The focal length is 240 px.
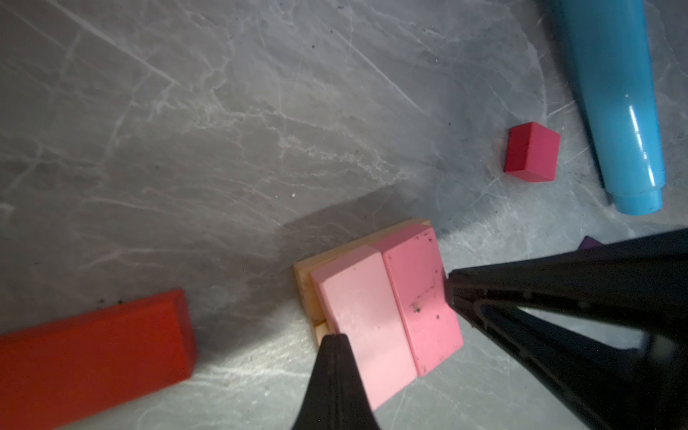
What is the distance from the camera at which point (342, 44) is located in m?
0.124

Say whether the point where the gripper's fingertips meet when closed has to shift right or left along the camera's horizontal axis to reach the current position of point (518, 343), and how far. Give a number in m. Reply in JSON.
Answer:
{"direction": "right", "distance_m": 0.072}

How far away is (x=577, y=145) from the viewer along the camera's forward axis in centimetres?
19.7

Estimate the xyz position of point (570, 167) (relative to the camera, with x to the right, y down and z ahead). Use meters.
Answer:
(0.191, -0.033, 0.195)

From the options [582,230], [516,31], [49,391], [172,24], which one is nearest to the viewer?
[49,391]

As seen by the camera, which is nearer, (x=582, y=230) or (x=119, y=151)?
(x=119, y=151)

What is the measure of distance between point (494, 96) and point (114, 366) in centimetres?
23.5

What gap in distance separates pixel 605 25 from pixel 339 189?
20.5 centimetres

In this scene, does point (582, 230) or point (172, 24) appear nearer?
point (172, 24)

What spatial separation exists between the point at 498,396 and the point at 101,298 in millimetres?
244

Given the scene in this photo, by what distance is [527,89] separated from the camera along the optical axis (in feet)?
0.571

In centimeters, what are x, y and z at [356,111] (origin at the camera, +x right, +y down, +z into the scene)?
(1.1, -4.9, 12.8)

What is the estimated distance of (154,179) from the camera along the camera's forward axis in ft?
0.322

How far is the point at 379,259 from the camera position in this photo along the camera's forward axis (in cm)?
10.2

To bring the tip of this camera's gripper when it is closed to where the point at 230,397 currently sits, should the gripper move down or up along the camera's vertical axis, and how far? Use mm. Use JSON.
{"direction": "down", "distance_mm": 30}

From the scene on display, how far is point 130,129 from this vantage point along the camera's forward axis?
0.095 metres

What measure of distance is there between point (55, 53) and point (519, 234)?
26.3 cm

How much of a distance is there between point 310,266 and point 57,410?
3.68 inches

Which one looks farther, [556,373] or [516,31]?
[516,31]

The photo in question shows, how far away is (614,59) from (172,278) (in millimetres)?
290

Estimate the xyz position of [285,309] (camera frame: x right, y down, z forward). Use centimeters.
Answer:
(-2.5, 4.5, 11.9)

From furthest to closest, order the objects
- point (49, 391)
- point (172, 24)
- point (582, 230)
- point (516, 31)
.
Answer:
point (582, 230) → point (516, 31) → point (172, 24) → point (49, 391)

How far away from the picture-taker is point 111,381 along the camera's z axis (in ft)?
0.274

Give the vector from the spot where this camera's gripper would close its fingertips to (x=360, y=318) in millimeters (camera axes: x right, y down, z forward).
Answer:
(11, -9, 6)

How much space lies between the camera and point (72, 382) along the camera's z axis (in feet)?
0.262

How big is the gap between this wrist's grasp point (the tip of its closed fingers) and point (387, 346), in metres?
0.027

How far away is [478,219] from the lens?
162 millimetres
